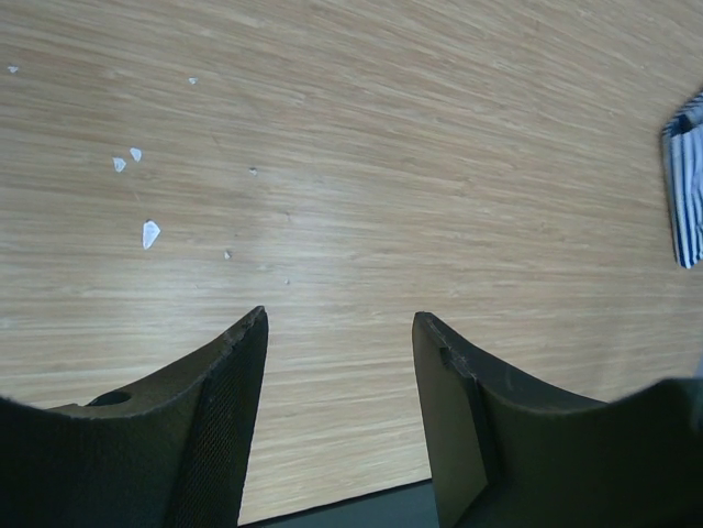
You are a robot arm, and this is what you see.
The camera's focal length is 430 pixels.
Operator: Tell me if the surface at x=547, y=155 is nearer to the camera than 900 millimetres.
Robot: yep
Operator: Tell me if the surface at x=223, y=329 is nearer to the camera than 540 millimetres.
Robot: yep
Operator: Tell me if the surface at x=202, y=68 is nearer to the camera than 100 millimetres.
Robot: nope
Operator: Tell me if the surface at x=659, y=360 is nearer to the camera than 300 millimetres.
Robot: nope
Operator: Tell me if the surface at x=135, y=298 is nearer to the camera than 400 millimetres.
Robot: yep
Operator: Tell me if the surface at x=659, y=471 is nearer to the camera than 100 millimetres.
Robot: yep
